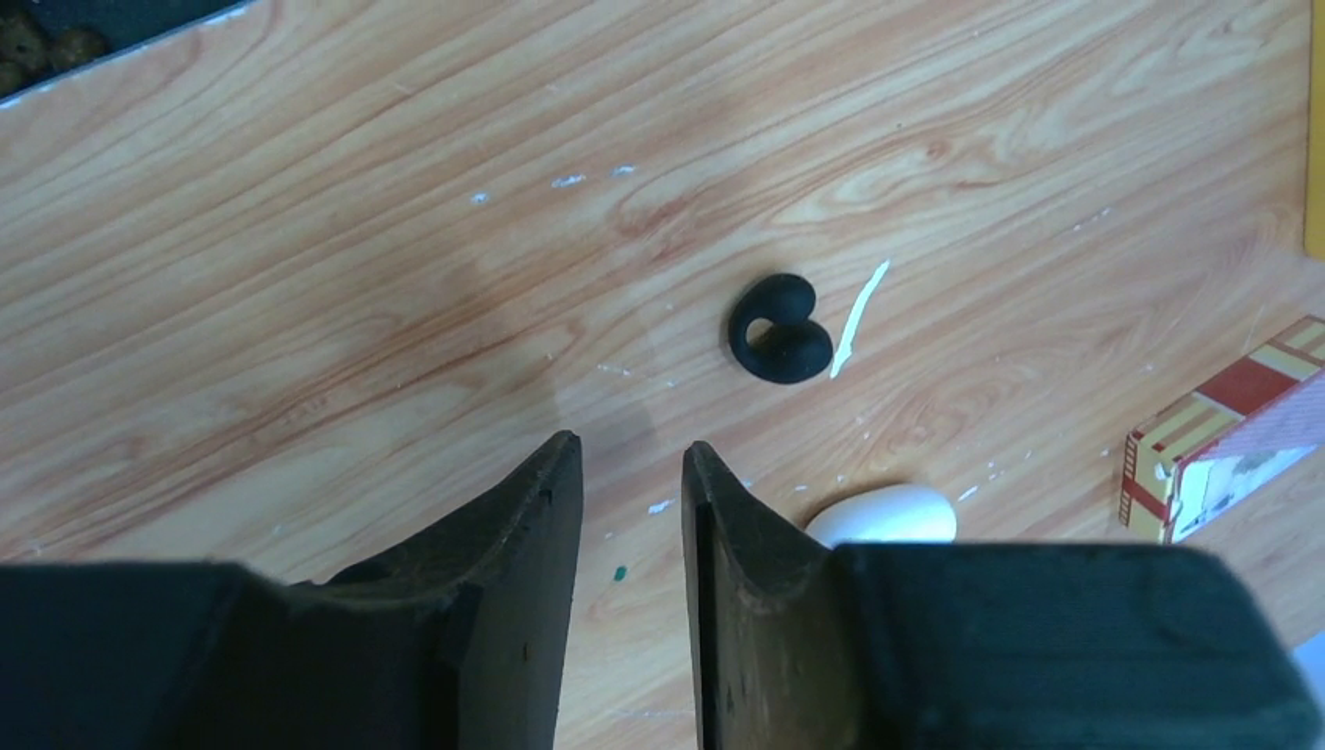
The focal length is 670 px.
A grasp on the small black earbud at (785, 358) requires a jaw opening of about 20 millimeters.
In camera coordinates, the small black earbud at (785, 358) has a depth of 155 millimeters.
